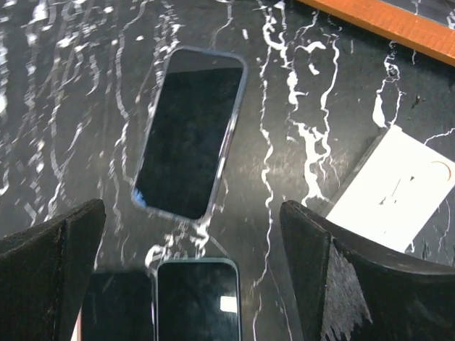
what's the side-to-side gap from the fingers to the small white box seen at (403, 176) 0.145 m to the right
What lateral offset do the fingertips have to make up to be aligned with the dark phone seen at (115, 319)? 0.074 m to the left
Would the hand remain short of the small white box following a 0.032 m forward move along its axis? yes
